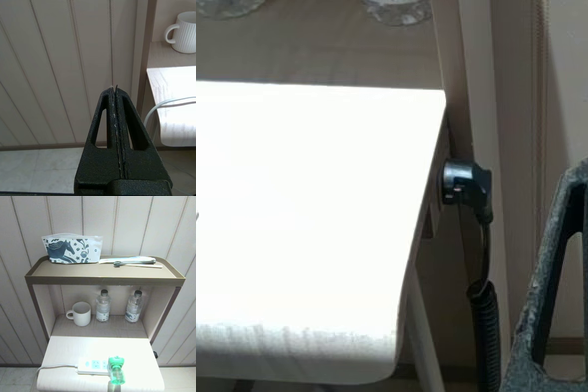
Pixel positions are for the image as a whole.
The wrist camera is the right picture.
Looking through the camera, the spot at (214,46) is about 26.0 in away.
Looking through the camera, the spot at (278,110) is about 22.2 in away.
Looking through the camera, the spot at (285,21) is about 26.3 in away.
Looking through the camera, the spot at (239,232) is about 18.7 in away.
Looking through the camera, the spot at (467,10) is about 19.7 in away.
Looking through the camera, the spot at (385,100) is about 21.7 in away.
